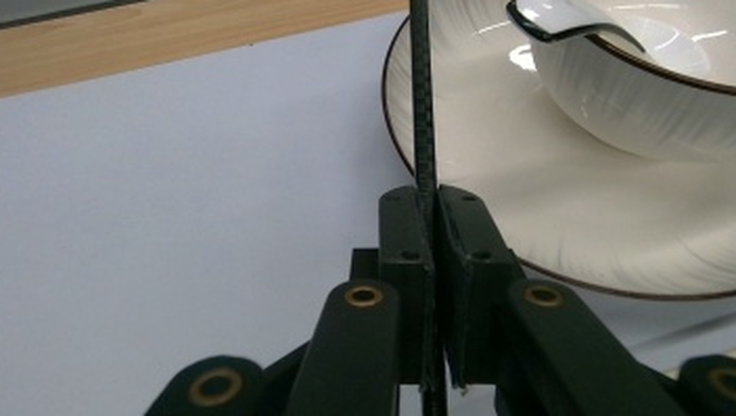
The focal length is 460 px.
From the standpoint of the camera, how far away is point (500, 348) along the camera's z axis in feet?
0.242

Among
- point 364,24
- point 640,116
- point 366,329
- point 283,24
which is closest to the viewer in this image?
point 366,329

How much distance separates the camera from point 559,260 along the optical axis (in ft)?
0.527

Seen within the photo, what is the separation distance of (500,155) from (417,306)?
13.2 cm

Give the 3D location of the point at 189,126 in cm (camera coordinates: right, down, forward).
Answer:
(-8.8, -4.0, 22.4)

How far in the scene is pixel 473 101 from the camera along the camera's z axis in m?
0.209

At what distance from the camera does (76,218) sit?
20.1cm

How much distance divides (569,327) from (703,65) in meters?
0.183

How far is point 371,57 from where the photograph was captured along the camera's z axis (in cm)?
24.0

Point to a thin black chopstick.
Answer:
(419, 74)

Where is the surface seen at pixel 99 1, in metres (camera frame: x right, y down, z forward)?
(-0.694, -0.536, 1.174)

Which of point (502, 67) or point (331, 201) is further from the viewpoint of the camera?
point (502, 67)

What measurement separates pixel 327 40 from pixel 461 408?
0.642 ft

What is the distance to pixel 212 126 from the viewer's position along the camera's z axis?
0.731ft

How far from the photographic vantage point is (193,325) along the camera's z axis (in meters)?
0.172

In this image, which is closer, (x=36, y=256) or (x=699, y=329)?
(x=699, y=329)

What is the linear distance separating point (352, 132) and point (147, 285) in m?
0.109

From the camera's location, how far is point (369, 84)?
0.230 m
